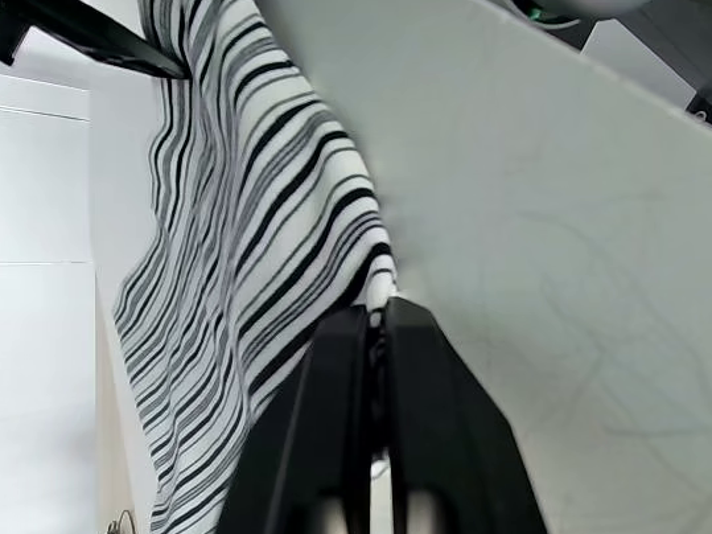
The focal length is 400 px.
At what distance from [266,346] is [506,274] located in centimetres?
7.7

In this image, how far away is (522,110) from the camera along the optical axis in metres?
0.084

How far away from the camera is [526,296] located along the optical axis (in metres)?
0.082

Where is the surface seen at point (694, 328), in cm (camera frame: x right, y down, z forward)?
(5.1, 0.9, 6.1)

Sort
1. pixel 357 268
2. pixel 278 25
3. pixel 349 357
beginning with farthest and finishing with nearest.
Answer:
pixel 278 25 → pixel 357 268 → pixel 349 357

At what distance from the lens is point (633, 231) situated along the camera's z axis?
0.225 ft

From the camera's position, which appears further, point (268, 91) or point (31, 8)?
point (31, 8)

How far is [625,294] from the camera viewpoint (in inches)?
2.71

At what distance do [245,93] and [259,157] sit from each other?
1.07 inches

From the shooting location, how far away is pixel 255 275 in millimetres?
132

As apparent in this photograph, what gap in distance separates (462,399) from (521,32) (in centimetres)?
7.3

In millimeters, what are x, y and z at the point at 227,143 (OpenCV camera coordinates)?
(-47, -45, 151)

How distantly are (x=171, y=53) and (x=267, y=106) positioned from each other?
0.328 feet

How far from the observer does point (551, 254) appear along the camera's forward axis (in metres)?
0.079

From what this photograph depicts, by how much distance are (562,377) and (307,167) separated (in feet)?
0.271

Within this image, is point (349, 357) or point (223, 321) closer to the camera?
point (349, 357)

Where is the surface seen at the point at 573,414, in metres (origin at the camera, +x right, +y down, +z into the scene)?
(0.041, 0.028, 0.074)

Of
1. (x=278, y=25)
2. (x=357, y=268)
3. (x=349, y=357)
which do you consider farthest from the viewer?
(x=278, y=25)

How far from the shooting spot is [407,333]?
0.248ft

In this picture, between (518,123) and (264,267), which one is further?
(264,267)

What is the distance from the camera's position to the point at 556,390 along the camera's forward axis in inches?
3.01

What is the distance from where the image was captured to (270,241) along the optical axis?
125 millimetres

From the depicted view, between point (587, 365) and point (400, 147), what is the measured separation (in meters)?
0.065
